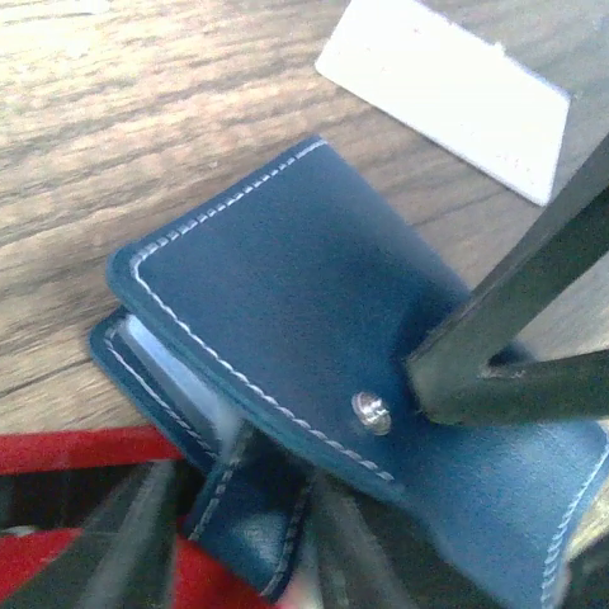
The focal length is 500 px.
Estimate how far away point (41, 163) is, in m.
0.12
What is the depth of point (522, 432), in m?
0.11
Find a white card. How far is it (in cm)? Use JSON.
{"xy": [396, 53], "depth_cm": 16.2}
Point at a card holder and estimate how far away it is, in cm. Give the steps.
Pixel: (292, 291)
Edges: (204, 203), (561, 569)
Size in the image = √((561 - 204)² + (569 - 203)²) = 511 px
Actual size ≈ 10.2 cm
Distance from the camera = focal length × actual size / size in the image = 500 × 10.2 / 511 = 10.0 cm
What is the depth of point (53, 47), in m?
0.13
